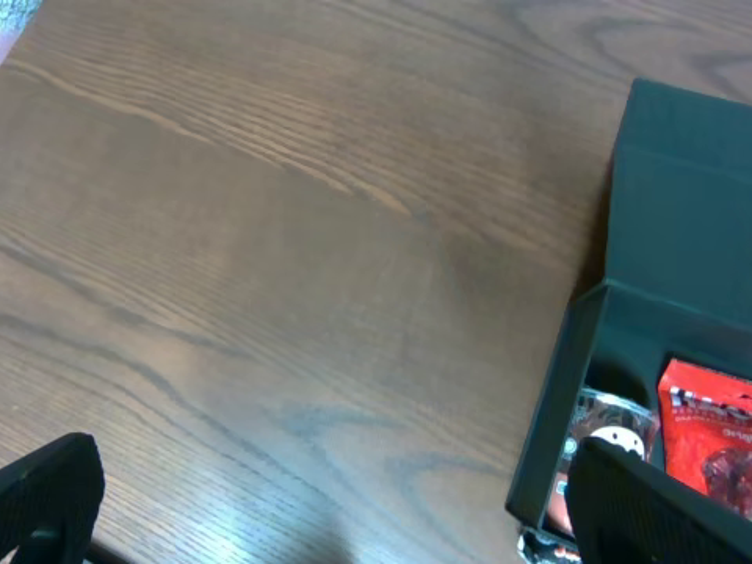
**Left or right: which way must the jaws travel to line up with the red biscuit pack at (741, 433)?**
right

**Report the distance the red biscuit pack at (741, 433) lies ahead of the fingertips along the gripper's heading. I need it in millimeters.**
212

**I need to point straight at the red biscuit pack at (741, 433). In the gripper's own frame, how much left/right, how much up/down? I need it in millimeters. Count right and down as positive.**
(302, 188)

